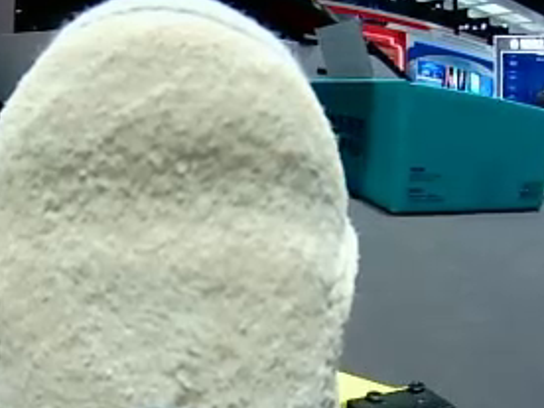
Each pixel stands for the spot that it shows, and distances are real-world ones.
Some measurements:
Query: Say how far point (255, 363) is from point (4, 83). A rough figure will do. Tell me briefly.
Result: That's roughly 2706 millimetres.
Query: Distance of point (485, 168) from the lens? A rough figure will do. Tell me briefly.
Result: I'd estimate 470 millimetres.
Query: Point (255, 363) nearer to the lens than point (493, 89)? (Y/N)
Result: Y.
Query: Answer this for the image: point (448, 10) closer to the camera than point (454, 255)? (Y/N)
Result: N.
Query: I want to know how far point (4, 83) is from the camera. A rough figure will do. Tell me briefly.
Result: It's 2101 millimetres away.
Query: I need to know if point (424, 164) is closer than 300 millimetres to the camera. (Y/N)
Result: N.
Query: Compute the norm of the vector from point (448, 10) to point (424, 164). A rough figure will do. Tell me briefly.
Result: I get 7393 millimetres.
